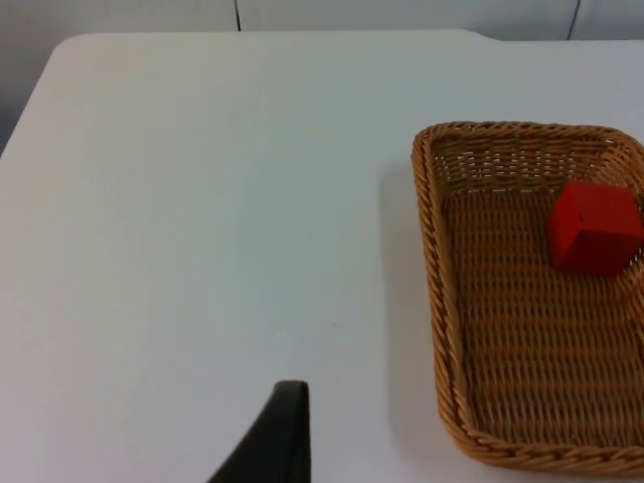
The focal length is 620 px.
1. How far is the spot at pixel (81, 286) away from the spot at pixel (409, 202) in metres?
0.287 m
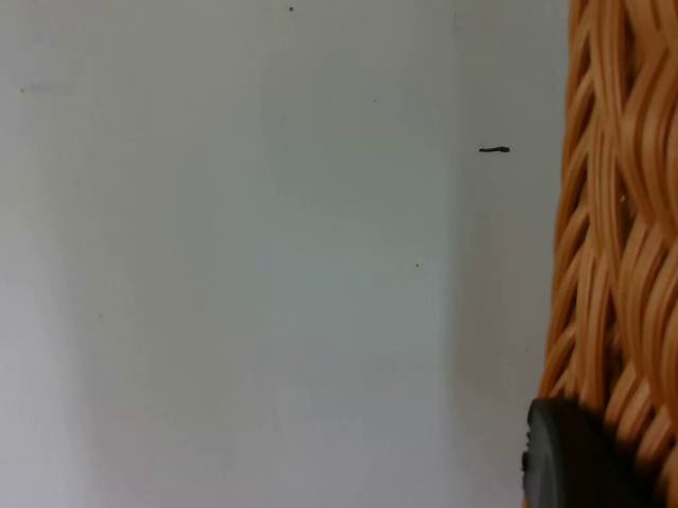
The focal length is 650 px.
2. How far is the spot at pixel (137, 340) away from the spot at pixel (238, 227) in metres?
0.054 m
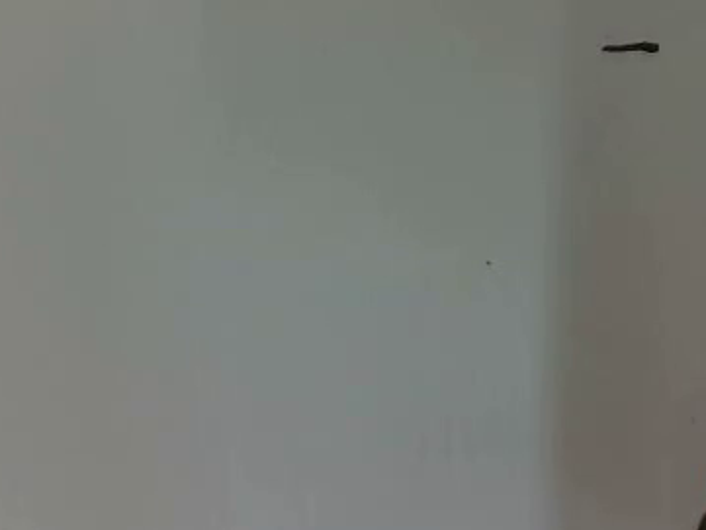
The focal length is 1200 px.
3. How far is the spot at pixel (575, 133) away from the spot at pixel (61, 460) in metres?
0.130 m
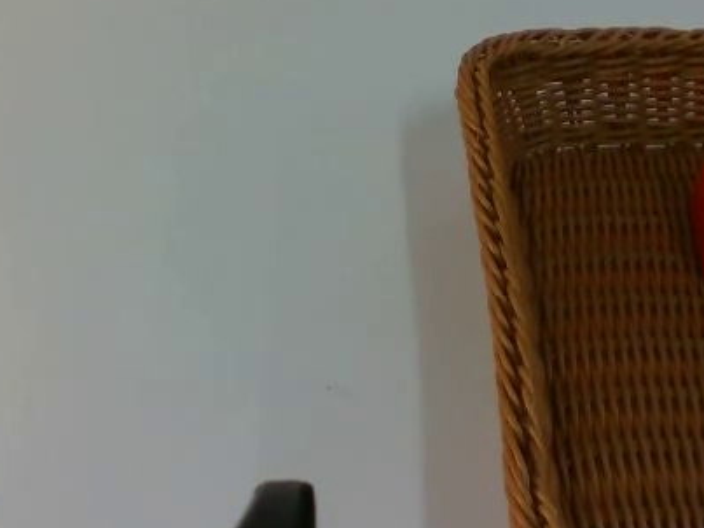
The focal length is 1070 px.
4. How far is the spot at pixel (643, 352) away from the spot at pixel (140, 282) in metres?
0.234 m
